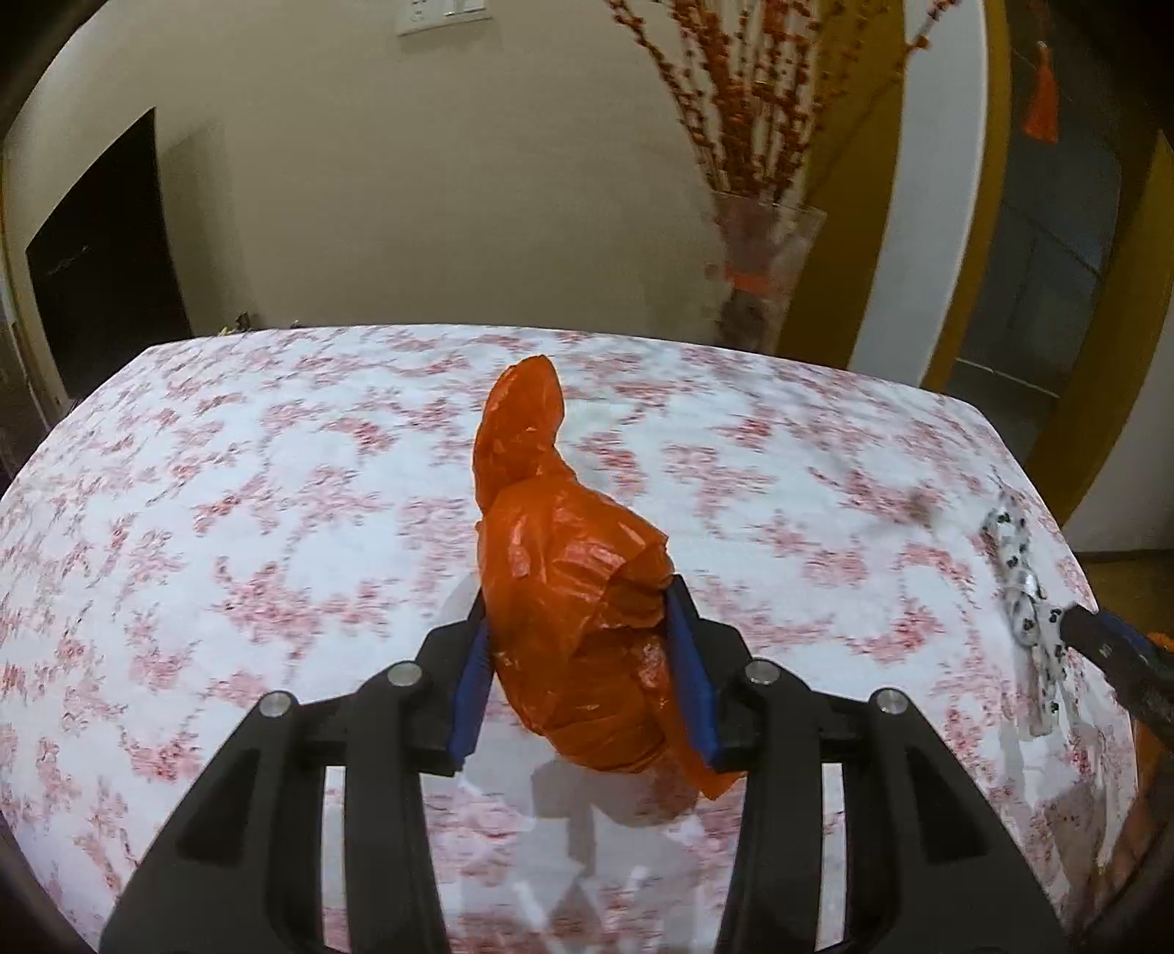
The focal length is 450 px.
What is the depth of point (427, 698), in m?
0.071
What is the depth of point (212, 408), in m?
0.303
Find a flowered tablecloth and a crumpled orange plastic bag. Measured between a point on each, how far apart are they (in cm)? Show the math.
Flowered tablecloth: pixel (219, 514), depth: about 21.3 cm
Crumpled orange plastic bag: pixel (565, 587), depth: about 9.2 cm
Difference across the image: about 22.2 cm
Depth difference = 21.3 - 9.2 = 12.1 cm
Total distance = sqrt(difference across the image^2 + depth difference^2) = sqrt(22.2^2 + 12.1^2) = 25.3 cm
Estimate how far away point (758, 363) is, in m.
0.366
